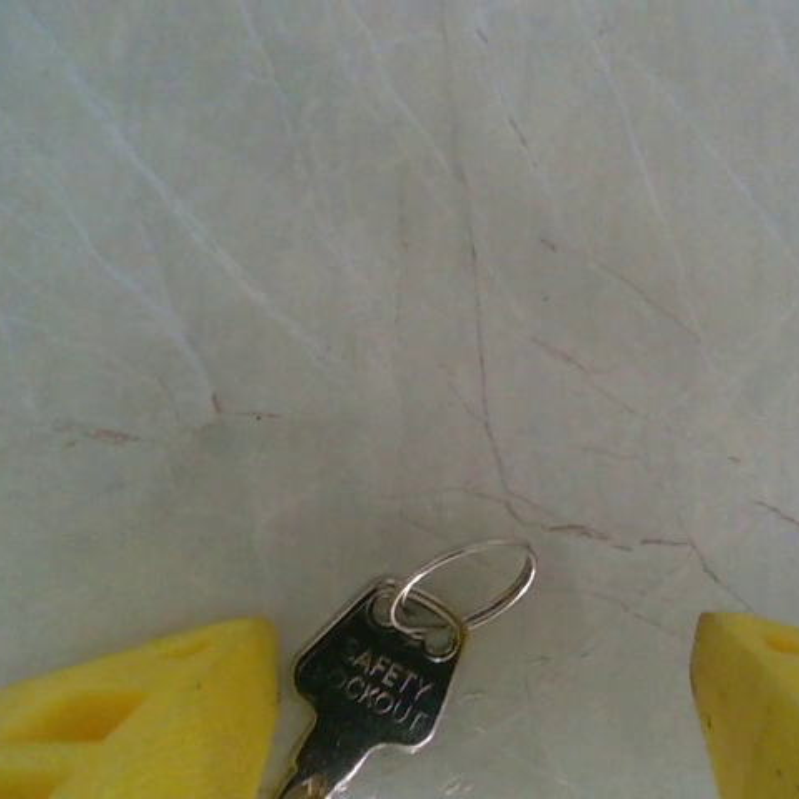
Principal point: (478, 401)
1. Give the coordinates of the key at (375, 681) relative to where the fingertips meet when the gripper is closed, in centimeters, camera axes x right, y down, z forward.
-1.6, 0.6, 0.3
